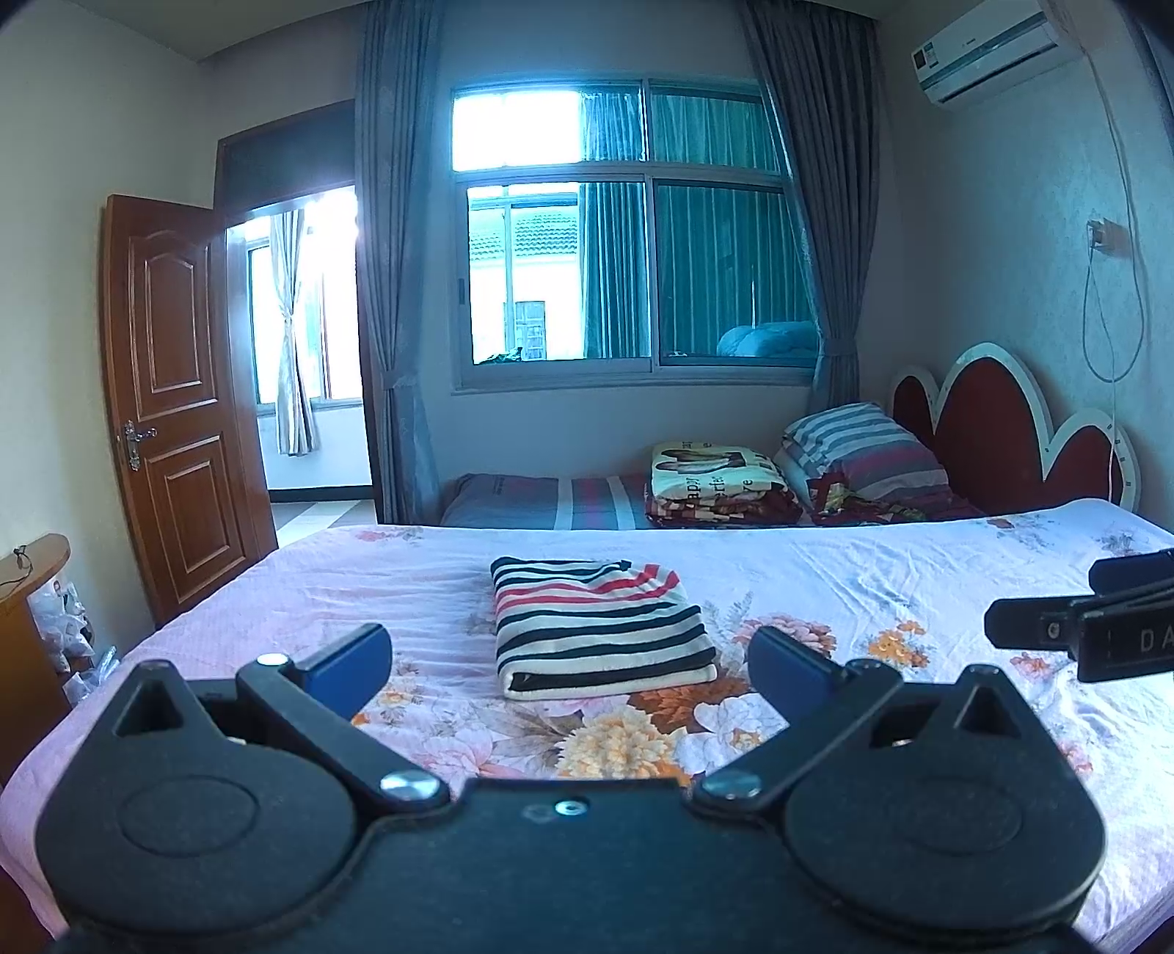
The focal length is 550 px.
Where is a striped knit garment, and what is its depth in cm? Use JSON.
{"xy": [580, 627], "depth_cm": 51.9}
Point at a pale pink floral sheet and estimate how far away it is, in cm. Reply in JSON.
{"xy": [907, 597], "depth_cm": 62.9}
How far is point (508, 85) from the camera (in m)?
1.927
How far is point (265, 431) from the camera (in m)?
3.654
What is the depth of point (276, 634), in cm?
55.6
